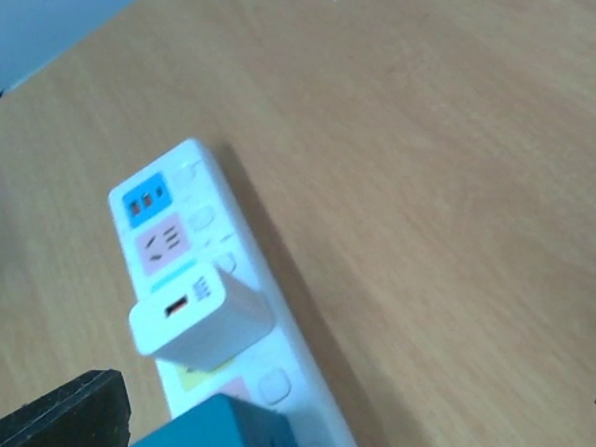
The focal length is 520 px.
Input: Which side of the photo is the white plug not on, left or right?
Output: Right
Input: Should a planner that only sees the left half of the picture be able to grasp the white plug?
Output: Yes
